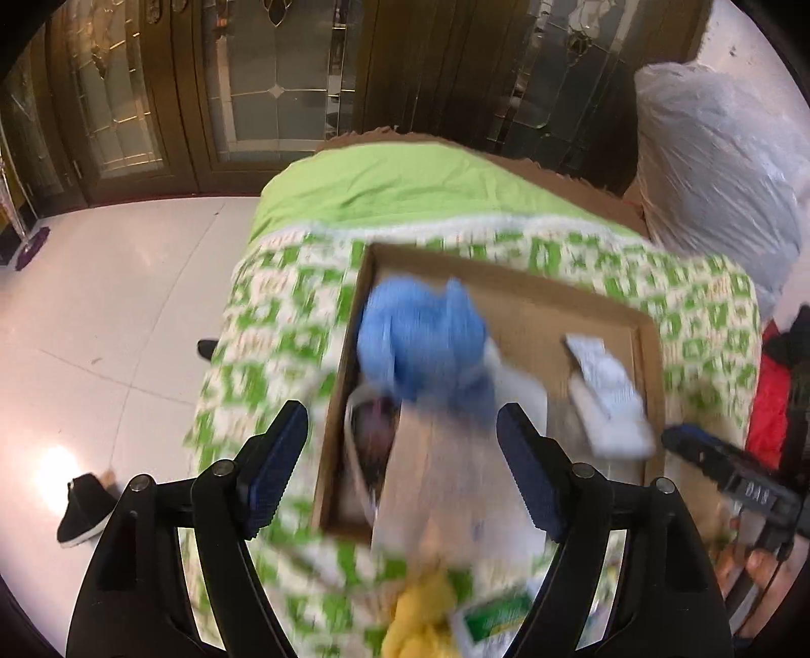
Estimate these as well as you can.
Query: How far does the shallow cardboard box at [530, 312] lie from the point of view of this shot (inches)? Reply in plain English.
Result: The range from the camera to the shallow cardboard box at [530, 312] is 10.1 inches.
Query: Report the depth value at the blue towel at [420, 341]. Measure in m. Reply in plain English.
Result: The blue towel at [420, 341] lies at roughly 0.171 metres from the camera.
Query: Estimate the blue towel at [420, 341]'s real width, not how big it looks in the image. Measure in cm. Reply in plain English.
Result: The breadth of the blue towel at [420, 341] is about 7.3 centimetres.
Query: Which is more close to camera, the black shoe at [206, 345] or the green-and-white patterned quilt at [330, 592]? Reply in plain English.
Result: Between the black shoe at [206, 345] and the green-and-white patterned quilt at [330, 592], the one that comes first in depth is the green-and-white patterned quilt.
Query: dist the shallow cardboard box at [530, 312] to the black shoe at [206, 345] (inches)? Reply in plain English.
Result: The segment joining the shallow cardboard box at [530, 312] and the black shoe at [206, 345] has a length of 28.8 inches.
